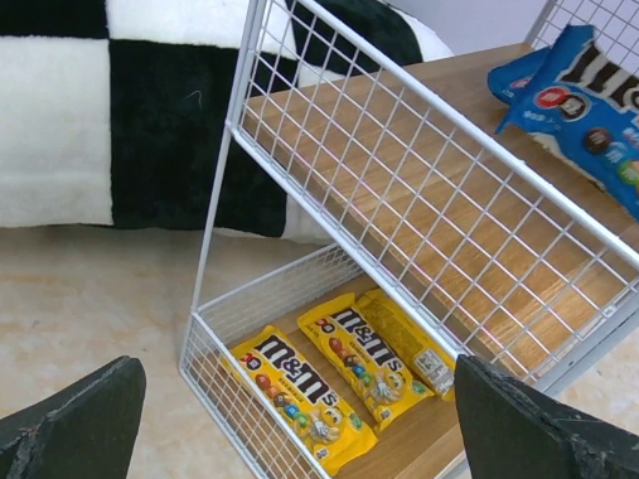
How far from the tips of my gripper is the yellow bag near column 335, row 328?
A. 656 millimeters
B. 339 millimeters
B

